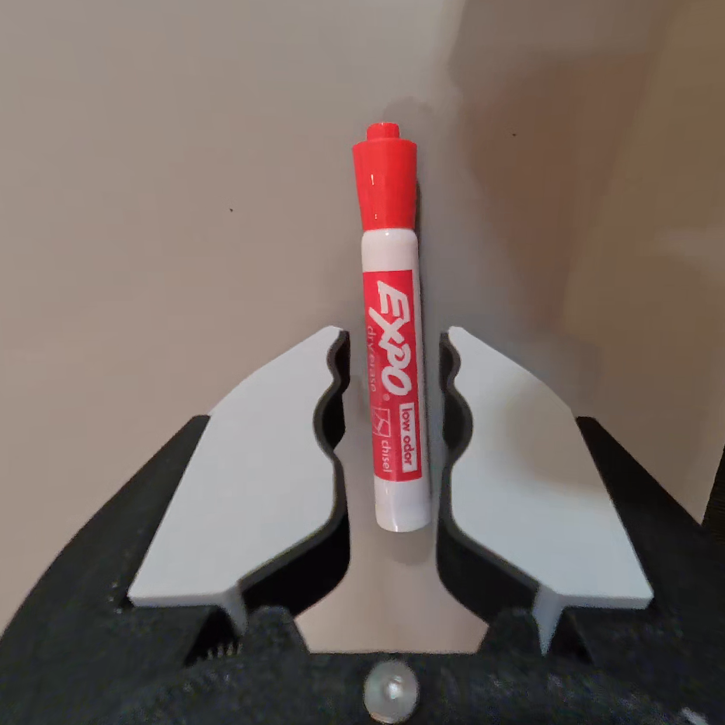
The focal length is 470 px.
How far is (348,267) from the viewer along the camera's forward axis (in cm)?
15.4

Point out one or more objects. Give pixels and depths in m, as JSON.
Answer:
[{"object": "red-capped white plastic marker", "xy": [393, 333], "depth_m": 0.136}]

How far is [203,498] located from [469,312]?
0.101 m

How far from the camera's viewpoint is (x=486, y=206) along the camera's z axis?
0.143 meters

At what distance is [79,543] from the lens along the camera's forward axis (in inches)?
2.88

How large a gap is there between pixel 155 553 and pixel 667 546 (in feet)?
0.247

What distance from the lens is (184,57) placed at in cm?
15.0

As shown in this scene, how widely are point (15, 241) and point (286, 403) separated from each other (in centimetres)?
13.4

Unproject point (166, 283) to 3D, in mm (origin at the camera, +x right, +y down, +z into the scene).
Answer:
(-65, -26, 166)

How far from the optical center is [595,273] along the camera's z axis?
0.461 feet

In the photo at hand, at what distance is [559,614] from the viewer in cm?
6.0

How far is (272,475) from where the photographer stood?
0.082 m

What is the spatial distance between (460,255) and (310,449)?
3.44 inches

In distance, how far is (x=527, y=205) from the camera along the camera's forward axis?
14.0cm

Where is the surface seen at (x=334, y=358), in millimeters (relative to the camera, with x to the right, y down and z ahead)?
(-6, -1, 117)
